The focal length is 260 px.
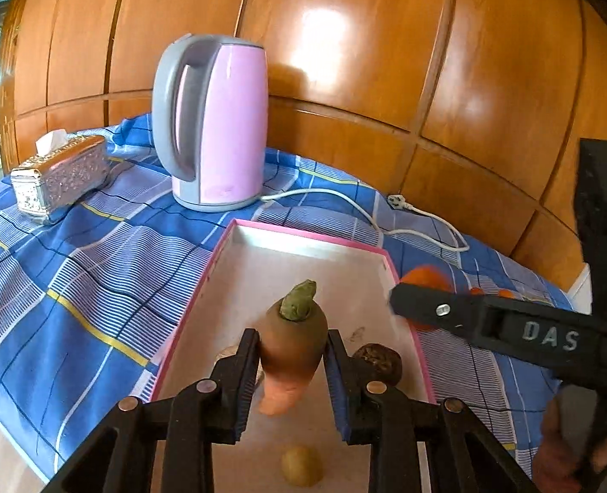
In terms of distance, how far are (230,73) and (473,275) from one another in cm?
47.5

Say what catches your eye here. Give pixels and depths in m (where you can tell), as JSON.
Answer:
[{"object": "silver tissue box", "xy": [58, 179]}, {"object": "orange", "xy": [426, 277], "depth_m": 0.138}, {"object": "pink-rimmed tray", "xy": [306, 239], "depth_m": 0.296}, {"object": "dark round fruit", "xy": [378, 364]}, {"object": "pink kettle", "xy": [216, 119], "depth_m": 0.277}, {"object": "brown-orange carrot", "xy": [293, 346], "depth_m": 0.093}]

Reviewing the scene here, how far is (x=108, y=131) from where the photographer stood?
49.7 cm

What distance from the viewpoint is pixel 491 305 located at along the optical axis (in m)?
0.066

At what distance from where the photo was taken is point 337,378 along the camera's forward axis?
83 mm

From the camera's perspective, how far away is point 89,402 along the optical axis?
0.110 meters

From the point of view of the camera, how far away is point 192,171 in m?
0.300

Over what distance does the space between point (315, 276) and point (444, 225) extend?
33.6 centimetres

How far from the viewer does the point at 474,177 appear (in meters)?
0.463

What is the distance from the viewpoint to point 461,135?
1.396ft

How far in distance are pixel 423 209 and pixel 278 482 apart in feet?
1.797

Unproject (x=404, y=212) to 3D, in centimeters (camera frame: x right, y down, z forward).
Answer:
(19.7, -6.7, 48.3)

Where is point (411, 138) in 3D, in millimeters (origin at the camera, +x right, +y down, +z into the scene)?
(216, -218, 459)

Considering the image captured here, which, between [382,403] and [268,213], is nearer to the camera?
[382,403]

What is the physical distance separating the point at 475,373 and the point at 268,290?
9.60 inches

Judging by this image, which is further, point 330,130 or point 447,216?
point 447,216

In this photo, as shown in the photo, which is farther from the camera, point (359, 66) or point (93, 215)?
point (359, 66)

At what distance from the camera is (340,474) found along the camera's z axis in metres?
0.119
